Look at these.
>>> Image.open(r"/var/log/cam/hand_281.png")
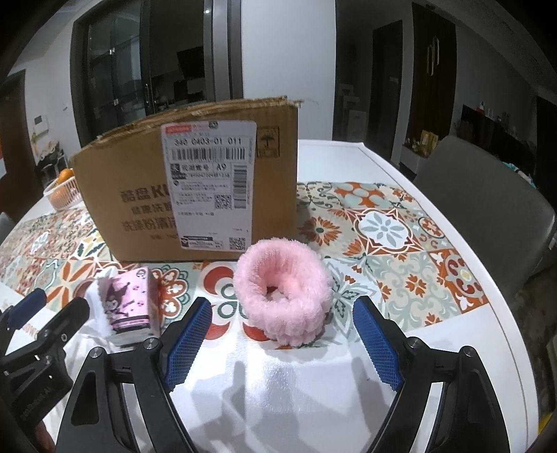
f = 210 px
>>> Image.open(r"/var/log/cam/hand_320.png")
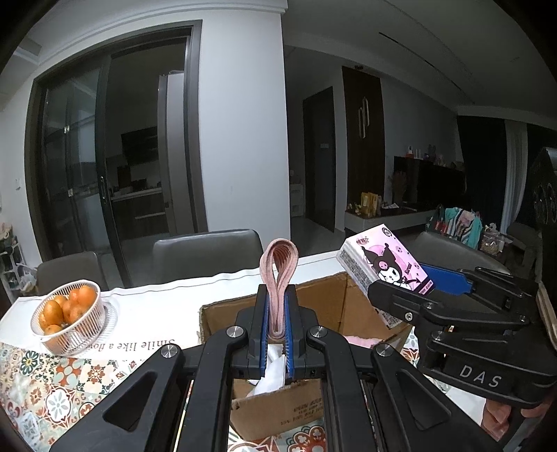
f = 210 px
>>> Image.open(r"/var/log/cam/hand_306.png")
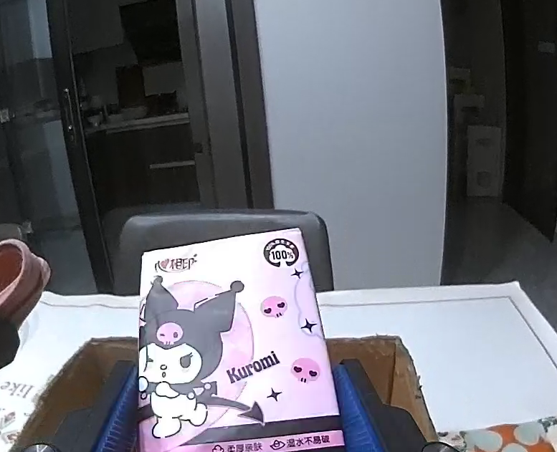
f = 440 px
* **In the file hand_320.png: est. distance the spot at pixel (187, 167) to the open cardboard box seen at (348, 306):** 128.5 centimetres
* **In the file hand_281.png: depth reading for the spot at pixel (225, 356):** 14.5 centimetres
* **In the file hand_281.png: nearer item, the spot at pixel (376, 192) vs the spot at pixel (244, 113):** the spot at pixel (244, 113)
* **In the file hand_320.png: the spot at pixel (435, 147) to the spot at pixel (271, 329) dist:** 425.6 centimetres
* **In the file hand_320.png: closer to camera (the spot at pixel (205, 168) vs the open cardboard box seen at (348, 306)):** the open cardboard box seen at (348, 306)
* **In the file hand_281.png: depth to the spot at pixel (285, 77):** 104.5 centimetres
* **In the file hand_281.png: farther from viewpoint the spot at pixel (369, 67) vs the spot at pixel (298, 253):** the spot at pixel (369, 67)
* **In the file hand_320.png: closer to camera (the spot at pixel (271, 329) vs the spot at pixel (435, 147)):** the spot at pixel (271, 329)
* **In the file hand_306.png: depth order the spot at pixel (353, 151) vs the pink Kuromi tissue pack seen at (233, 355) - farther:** the spot at pixel (353, 151)
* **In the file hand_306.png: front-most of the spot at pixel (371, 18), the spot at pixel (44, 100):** the spot at pixel (371, 18)
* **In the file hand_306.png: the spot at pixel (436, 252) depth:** 147.2 centimetres
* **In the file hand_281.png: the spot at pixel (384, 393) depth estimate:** 11.6 centimetres
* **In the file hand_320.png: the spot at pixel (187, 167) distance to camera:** 125.0 centimetres
